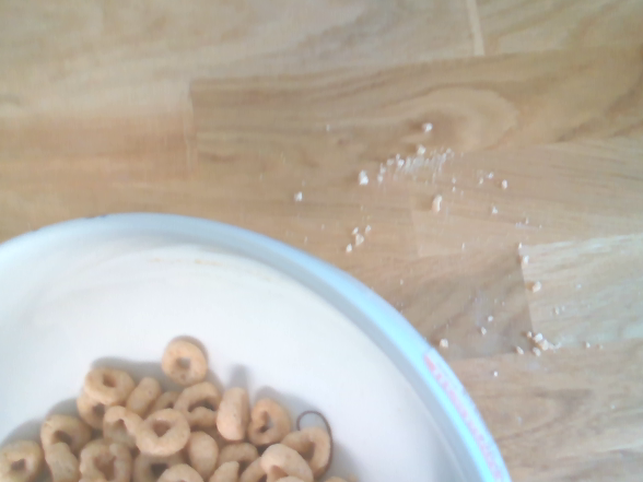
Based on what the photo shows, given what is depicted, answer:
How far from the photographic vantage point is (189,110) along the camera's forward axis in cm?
31.5

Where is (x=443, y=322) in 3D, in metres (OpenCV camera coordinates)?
(0.057, 0.038, 0.310)

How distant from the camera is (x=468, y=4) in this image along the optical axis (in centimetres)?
34.1

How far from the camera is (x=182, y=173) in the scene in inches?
12.17

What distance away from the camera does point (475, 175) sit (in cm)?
32.5

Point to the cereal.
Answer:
(175, 444)

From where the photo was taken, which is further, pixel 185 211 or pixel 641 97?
pixel 641 97

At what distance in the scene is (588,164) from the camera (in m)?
0.332

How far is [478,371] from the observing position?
30.8 cm

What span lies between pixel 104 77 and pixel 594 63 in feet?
0.802

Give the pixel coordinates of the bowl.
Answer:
[295, 274]

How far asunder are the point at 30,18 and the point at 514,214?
25.0 centimetres

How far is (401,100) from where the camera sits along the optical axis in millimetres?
328

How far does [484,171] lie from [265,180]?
108mm

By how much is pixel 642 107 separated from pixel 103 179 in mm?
269

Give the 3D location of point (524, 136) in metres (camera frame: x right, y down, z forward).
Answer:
(0.101, -0.052, 0.331)

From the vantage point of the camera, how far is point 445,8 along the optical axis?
34.0 cm

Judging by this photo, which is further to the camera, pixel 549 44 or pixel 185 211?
pixel 549 44
